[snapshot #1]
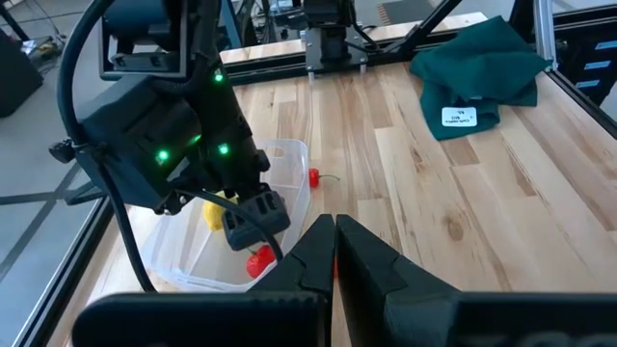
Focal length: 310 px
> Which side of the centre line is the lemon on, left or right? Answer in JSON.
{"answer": "left"}
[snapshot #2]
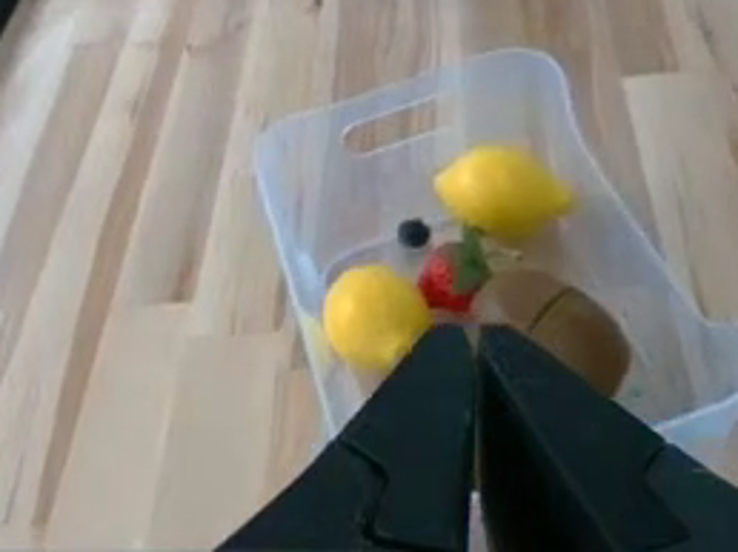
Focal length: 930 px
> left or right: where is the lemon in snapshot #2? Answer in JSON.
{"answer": "right"}
